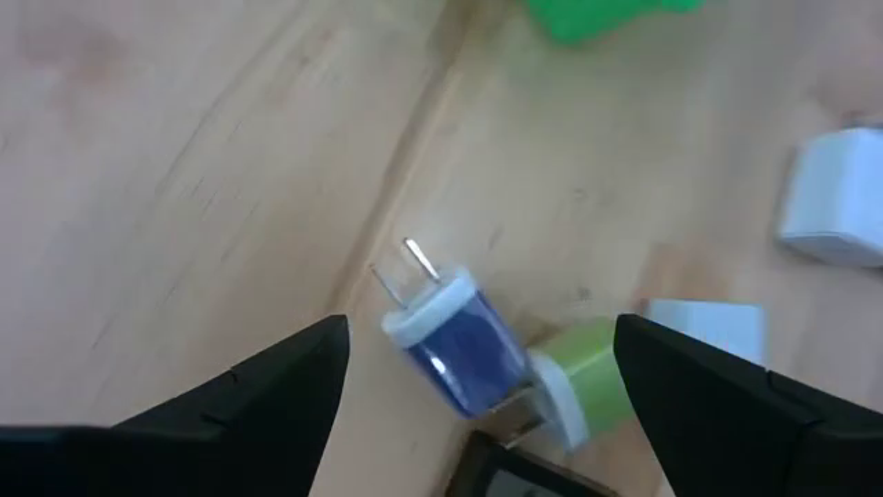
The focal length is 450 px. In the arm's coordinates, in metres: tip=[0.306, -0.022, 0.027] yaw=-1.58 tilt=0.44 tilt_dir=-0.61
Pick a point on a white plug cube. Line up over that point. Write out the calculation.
White plug cube: at (832, 216)
Going straight down, the gripper lands at: (473, 324)
Offset right in the image ~ 0.144 m
Offset up in the image ~ 0.033 m
Image right, in the arm's axes = (cos(yaw), sin(yaw)) = (cos(-1.58), sin(-1.58)) = (-0.009, -1.000)
Image up, in the arm's axes = (-sin(yaw), cos(yaw)) = (1.000, -0.009)
Move = offset right * image right + offset up * image up = 0.144 * (-0.009, -1.000) + 0.033 * (1.000, -0.009) = (0.032, -0.144) m
Target = tip + move = (0.306, -0.022) + (0.032, -0.144) = (0.338, -0.166) m
Length of the move = sqrt(0.032**2 + (-0.144)**2) = 0.148 m
Already lined up (within 0.02 m)? 0.148 >= 0.02, so no
